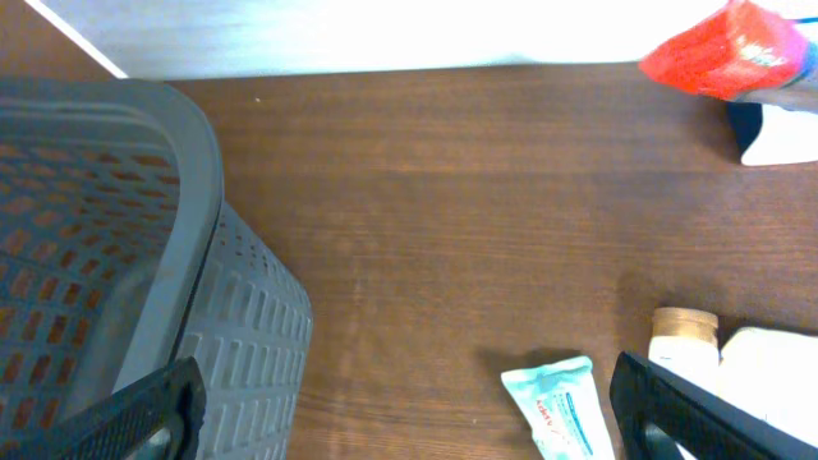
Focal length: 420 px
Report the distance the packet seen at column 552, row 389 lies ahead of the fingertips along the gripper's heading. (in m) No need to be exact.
Something like 0.19 metres.
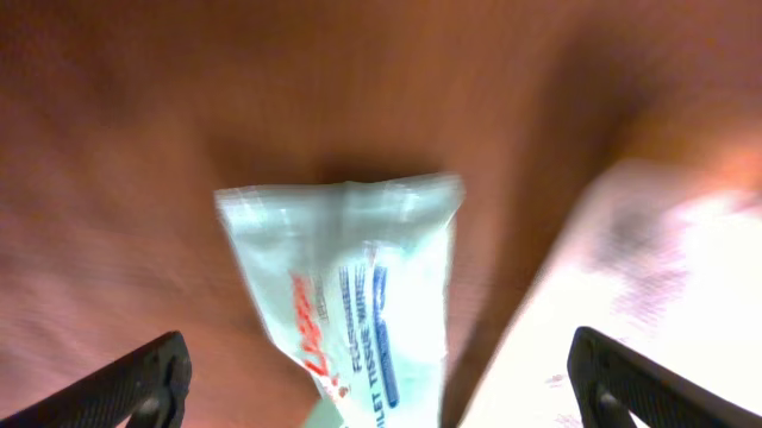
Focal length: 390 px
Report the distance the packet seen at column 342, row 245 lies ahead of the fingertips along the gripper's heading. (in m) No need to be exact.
Something like 0.03 metres.
